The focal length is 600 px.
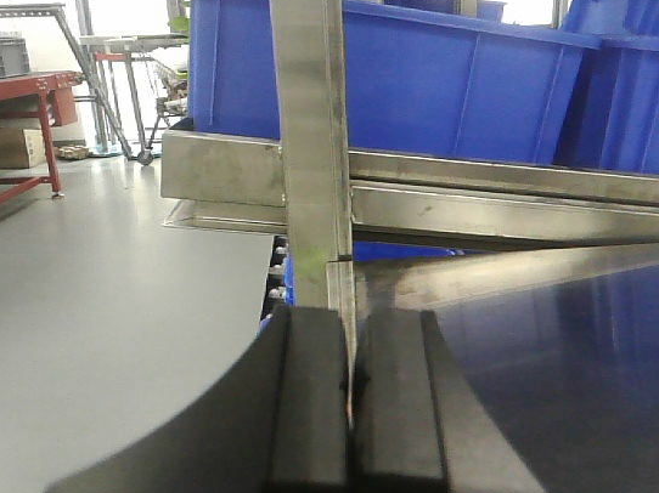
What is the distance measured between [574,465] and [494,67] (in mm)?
483

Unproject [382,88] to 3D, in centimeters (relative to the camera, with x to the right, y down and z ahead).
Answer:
(5.8, -17.5, 65.5)

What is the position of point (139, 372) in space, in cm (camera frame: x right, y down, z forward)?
(-48.9, 32.3, 157.7)

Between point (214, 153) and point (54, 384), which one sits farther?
point (54, 384)

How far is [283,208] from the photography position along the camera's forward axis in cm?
60.2

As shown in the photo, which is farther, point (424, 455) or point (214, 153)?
point (214, 153)

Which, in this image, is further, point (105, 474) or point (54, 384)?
point (54, 384)

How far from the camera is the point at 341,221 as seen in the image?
572 mm

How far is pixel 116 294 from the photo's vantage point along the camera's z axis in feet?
6.696

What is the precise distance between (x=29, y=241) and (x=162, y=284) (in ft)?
2.868

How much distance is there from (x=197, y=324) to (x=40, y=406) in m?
0.482

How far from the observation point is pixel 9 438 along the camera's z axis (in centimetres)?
135.0

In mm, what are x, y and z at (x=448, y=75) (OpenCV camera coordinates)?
(131, -190, 660)

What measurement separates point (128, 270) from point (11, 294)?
1.251ft

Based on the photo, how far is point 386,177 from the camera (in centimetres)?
61.5

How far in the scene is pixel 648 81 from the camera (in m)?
0.629

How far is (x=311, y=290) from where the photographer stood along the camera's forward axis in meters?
0.588

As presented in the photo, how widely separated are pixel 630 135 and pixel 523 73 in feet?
0.435

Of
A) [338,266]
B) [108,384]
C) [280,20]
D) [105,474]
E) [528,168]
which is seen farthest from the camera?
[108,384]

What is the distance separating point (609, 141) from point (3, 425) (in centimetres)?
136.9

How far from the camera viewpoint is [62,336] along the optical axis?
5.825ft

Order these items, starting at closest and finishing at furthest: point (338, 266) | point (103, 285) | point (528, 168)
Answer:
point (338, 266) → point (528, 168) → point (103, 285)

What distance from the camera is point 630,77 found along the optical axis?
637 mm
